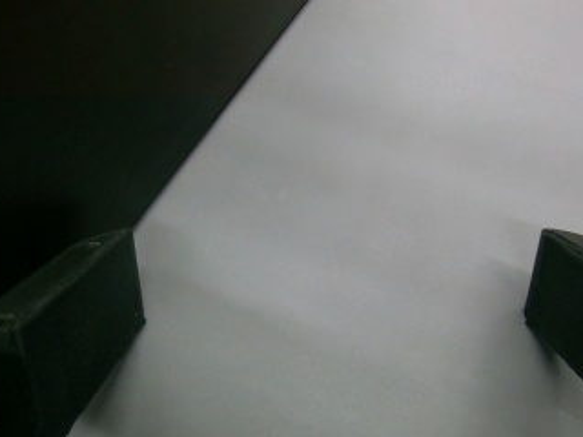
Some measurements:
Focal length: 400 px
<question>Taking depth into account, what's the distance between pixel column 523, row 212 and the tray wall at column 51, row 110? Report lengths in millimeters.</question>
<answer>141 mm</answer>
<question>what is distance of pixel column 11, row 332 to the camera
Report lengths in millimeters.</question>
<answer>54 mm</answer>
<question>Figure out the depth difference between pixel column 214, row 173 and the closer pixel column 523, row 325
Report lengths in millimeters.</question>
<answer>42 mm</answer>
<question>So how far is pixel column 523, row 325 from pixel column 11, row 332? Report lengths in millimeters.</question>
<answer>110 mm</answer>
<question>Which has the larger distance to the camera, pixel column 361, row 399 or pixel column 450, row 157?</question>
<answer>Pixel column 450, row 157</answer>
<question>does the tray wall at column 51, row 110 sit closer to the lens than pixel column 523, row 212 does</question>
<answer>Yes</answer>
